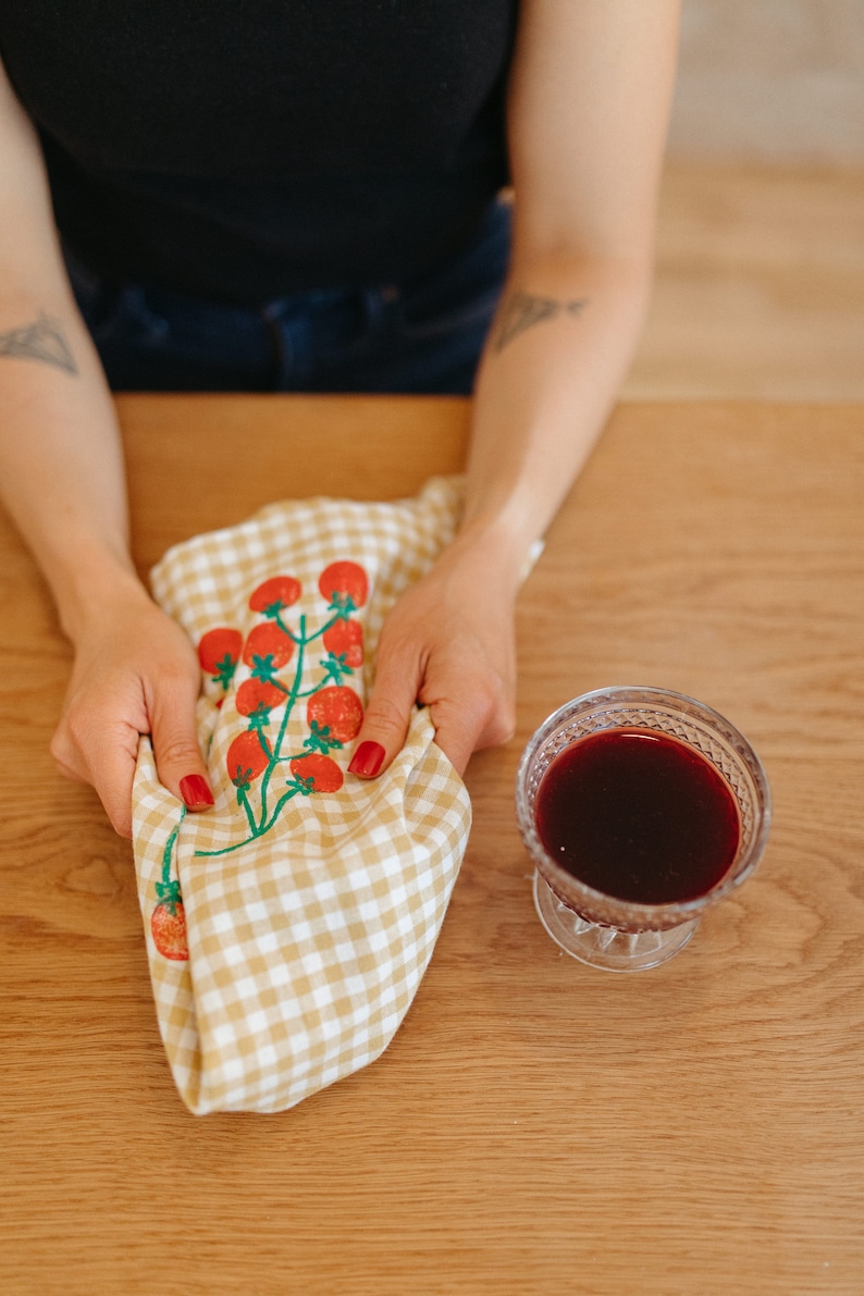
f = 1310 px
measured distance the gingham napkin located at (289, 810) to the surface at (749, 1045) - 20 cm.
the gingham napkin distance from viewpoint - 51 cm.
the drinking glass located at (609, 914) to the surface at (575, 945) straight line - 5 cm.
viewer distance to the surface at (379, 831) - 50 cm.
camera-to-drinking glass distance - 48 cm.
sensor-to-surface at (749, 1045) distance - 50 cm.
